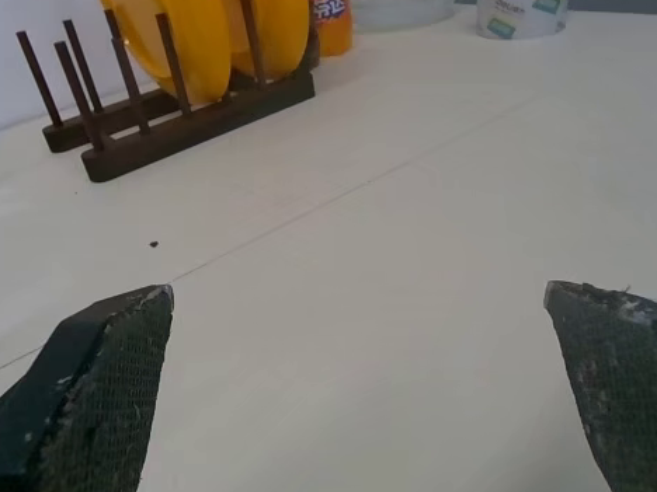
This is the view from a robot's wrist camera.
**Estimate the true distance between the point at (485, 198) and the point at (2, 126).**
19.0 inches

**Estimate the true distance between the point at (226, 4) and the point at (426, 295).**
13.0 inches

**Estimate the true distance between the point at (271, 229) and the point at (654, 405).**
9.7 inches

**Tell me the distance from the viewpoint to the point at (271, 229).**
12.0 inches

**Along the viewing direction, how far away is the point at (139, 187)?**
15.0 inches

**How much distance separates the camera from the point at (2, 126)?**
21.3 inches

